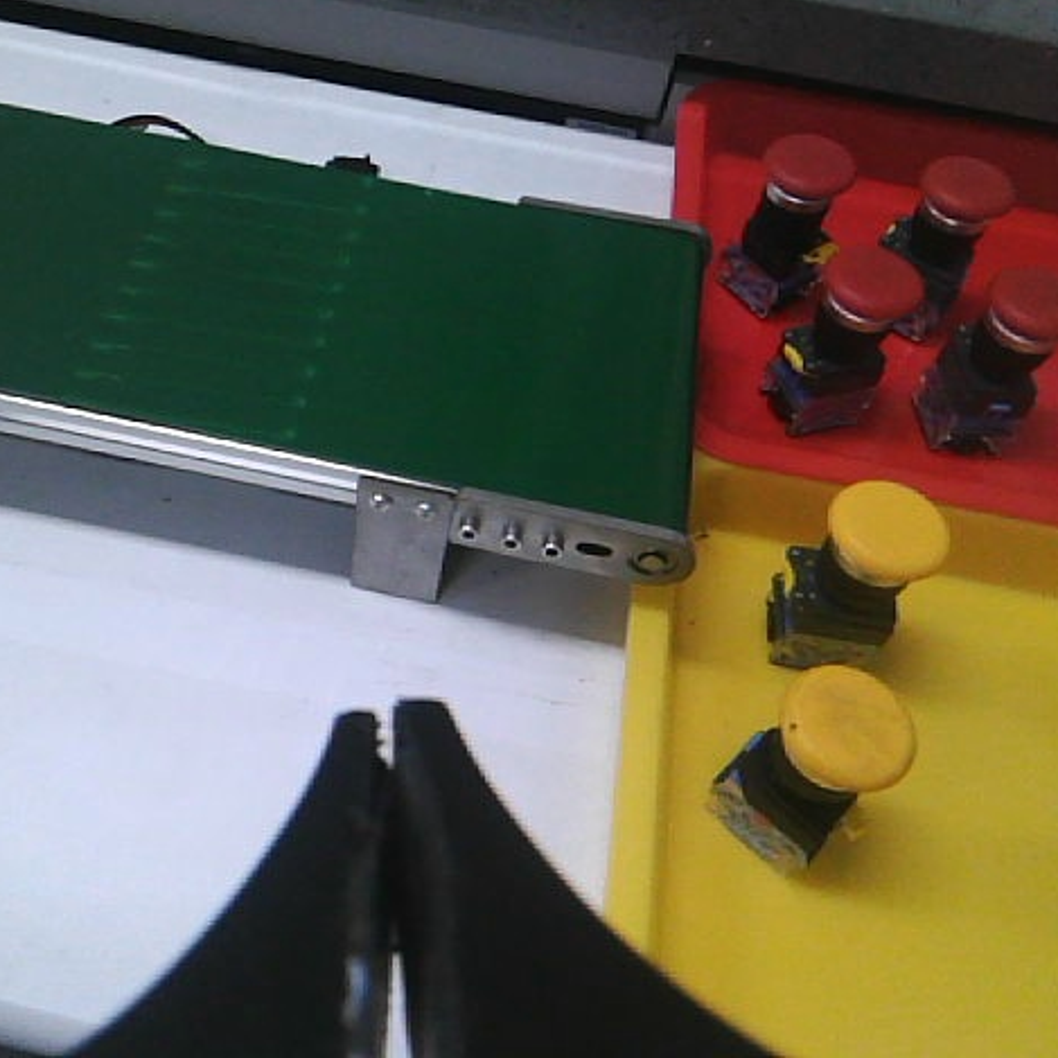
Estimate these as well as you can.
Query: Would the yellow button @ (847,729) sit on the right once the photo is rotated through 180 degrees?
(A) no (B) yes
Result: (A)
Query: Of two statements, 'the red button @ (810,165) is left of the centre' and 'the red button @ (810,165) is right of the centre', which is false, the first or the second?
(A) the second (B) the first
Result: (B)
Query: Pulled directly away from the camera, would the red button @ (810,165) lead the way ahead of the yellow button @ (847,729)?
(A) yes (B) no
Result: (A)
Query: On a centred gripper, which side is a bumper pad against the yellow tray @ (937,935) least needed, left or right?
(A) right (B) left
Result: (B)
